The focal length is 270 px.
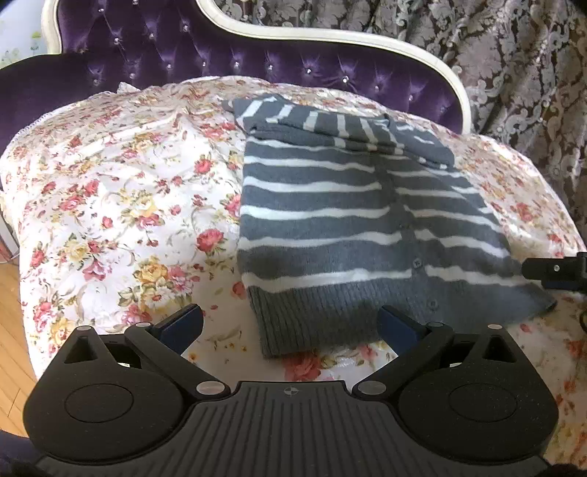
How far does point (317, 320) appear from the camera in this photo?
159mm

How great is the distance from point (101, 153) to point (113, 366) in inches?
13.32

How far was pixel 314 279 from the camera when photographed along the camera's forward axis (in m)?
0.182

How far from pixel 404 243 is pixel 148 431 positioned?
0.703ft

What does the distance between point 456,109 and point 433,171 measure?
18.67 inches

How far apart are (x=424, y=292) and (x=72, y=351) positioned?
8.14 inches

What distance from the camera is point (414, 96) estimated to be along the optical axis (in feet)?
1.972

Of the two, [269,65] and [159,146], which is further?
[269,65]

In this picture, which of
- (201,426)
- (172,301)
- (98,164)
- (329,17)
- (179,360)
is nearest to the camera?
(201,426)

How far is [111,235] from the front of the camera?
8.33 inches

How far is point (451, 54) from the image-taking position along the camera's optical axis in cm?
54.7

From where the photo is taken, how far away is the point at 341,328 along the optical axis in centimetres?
15.7

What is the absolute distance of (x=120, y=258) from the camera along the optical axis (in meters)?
0.196

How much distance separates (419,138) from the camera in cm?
43.6

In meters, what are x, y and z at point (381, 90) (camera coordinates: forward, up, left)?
(0.605, 0.407, -0.241)

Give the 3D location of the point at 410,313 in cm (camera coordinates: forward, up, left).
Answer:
(16.7, -4.6, -8.1)

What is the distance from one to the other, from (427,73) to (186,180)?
0.695 meters

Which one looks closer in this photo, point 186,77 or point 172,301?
point 172,301

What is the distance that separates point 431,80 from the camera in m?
0.571

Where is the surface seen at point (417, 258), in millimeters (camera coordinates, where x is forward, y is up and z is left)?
(201, -11, -102)

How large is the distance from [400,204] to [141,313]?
24.4 centimetres

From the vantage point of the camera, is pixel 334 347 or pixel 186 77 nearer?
pixel 334 347

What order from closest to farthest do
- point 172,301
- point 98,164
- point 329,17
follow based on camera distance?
point 172,301 < point 98,164 < point 329,17
